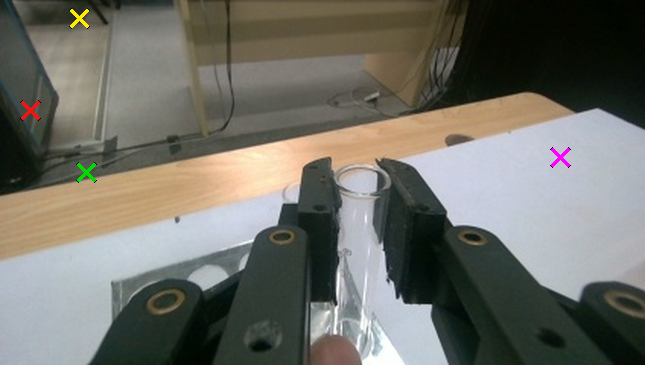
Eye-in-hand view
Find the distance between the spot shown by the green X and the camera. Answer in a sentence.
Its depth is about 1.30m.
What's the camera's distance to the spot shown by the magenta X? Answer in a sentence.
The depth is 0.38m.
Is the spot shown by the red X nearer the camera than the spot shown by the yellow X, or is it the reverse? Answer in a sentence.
The spot shown by the red X is nearer the lens.
